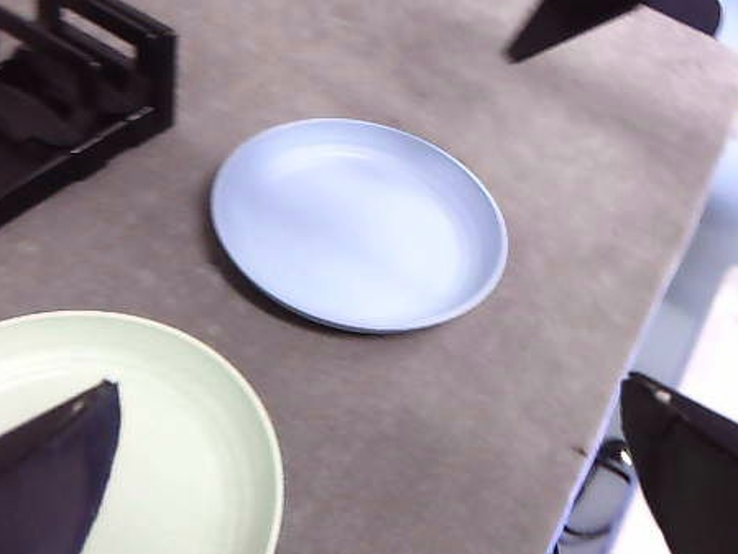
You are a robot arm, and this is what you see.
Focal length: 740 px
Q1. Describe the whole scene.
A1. A light blue plate and a pale green plate sit on a grey-brown tabletop, with part of a black frame in the upper left. Dark gripper fingers reach in from the lower corners. Past the table's right edge there is a bright area and a dark cable.

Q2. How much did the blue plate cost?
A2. The photo doesn't show the price of the blue plate, so I can't tell.

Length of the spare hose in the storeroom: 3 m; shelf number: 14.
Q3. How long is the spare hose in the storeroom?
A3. The spare hose is 3 m long.

Q4. Is it the point at (390, 252) or the point at (92, 291) that's closer to the camera?
A4. the point at (92, 291)

Q5. From this vantage point, how far off is the point at (398, 536)? In m, please.
A5. 0.099 m

Q6. Estimate the true distance between the blue plate at (360, 222) and the green plate at (179, 472). In m, please.
A6. 0.219 m

Q7. Determine the additional camera distance of the blue plate at (360, 222) over the green plate at (179, 472). In m, please.
A7. 0.148 m

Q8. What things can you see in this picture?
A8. There are two plates, a black rack-like object, some dark gripper parts and a cable on a table or near it.

